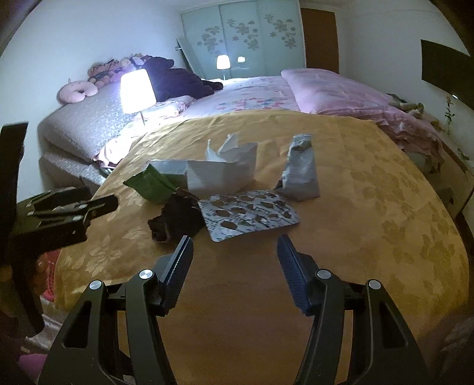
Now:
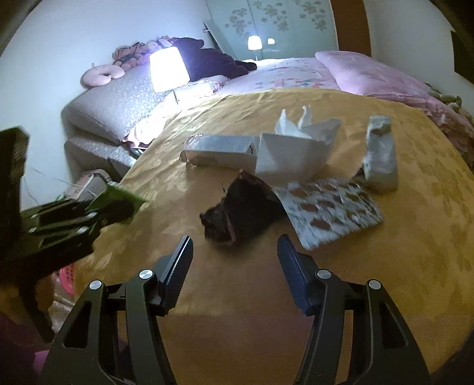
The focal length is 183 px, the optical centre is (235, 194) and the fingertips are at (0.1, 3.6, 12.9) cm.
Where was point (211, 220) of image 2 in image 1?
[156, 226]
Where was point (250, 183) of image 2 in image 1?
[181, 197]
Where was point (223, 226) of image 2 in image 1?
[163, 229]
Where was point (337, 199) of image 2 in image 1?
[250, 206]
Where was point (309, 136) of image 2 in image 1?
[224, 160]
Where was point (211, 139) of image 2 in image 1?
[161, 163]
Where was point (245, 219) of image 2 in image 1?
[178, 223]
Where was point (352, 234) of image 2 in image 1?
[258, 232]
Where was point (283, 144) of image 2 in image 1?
[205, 167]
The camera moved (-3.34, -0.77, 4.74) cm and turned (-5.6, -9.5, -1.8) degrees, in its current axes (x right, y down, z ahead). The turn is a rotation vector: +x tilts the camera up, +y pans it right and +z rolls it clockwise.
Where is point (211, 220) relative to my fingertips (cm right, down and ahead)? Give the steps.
Same point in image 1: (156, 226)
Lens distortion: too large to triangulate
Depth ≈ 13.2 cm
Right of the camera = (x - centre x) × depth / focal length = (211 - 235) × 13.2 / 183 = -1.7 cm
Down from the camera = (y - centre y) × depth / focal length = (220 - 194) × 13.2 / 183 = 1.9 cm
From the fingertips = (right, down, depth) - fingertips = (-1.7, 1.9, 13.2) - (0.1, 3.6, 12.9) = (-1.8, -1.7, 0.3) cm
Between the fingers? maybe
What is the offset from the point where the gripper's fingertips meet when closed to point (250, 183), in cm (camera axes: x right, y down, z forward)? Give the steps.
Same point in image 1: (181, 197)
Lens distortion: small
With the camera's turn undone = (181, 197) rotated by (5.6, 9.5, 1.8) degrees = (213, 178)
Parallax in x = 213 - 250 = -37 px
Pixels from centre = 213 - 235 = -22 px
Depth = (focal length × move right - pixels from centre × move ahead) / parallax = (183 × (-3.34) - (-22) × 4.74) / (-37) = (-611.22 - (-104.28)) / (-37) = -506.94 / (-37) = 13.7 cm
Right of the camera = (x - centre x) × depth / focal length = (250 - 235) × 13.7 / 183 = 1.1 cm
Down from the camera = (y - centre y) × depth / focal length = (183 - 194) × 13.7 / 183 = -0.8 cm
From the fingertips = (right, down, depth) - fingertips = (1.1, -0.8, 13.7) - (0.1, 3.6, 12.9) = (1.0, -4.4, 0.8) cm
Between the fingers? no
